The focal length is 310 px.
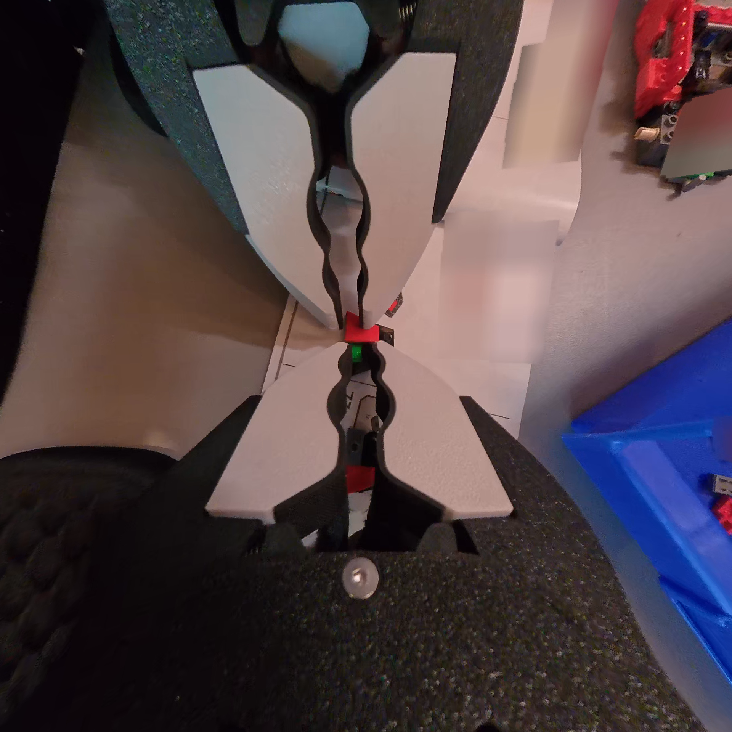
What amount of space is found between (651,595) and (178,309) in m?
0.265

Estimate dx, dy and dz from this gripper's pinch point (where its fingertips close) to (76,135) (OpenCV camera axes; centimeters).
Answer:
(-16.0, -11.9, 2.8)

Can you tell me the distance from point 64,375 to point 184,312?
0.222 feet

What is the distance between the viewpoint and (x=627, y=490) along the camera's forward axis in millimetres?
105

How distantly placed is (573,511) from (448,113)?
10.1cm

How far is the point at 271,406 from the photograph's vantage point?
0.090 meters

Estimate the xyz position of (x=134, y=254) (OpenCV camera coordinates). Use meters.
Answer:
(-0.124, -0.059, 0.163)

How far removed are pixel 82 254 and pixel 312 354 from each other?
0.135m

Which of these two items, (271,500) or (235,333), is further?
(235,333)

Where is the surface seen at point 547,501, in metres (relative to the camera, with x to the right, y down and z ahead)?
(0.038, 0.029, 0.065)

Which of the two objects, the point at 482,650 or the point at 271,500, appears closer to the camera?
the point at 482,650

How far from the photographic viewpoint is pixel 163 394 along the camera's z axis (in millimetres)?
155

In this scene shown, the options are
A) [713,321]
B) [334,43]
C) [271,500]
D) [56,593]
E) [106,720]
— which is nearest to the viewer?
[106,720]

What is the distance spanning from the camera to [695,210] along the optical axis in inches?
6.35

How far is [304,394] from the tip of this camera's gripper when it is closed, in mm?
55

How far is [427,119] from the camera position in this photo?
83 mm

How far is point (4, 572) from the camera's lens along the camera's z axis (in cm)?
12.8

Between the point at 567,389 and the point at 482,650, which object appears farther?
the point at 567,389

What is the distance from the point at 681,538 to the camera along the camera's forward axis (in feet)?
0.315

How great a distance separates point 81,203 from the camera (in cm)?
16.7

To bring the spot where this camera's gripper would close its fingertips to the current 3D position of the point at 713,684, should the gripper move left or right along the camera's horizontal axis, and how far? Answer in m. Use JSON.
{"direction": "right", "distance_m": 0.154}

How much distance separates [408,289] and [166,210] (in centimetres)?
13.8

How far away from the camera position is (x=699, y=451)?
5.70 inches

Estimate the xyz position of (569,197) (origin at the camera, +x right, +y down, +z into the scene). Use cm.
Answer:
(10.8, -9.0, 16.3)

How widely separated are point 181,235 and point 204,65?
0.359 feet

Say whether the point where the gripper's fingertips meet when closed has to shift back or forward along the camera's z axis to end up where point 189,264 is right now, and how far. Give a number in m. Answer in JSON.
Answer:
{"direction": "forward", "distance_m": 0.019}

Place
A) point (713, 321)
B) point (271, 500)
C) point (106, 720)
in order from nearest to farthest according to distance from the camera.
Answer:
point (106, 720)
point (271, 500)
point (713, 321)
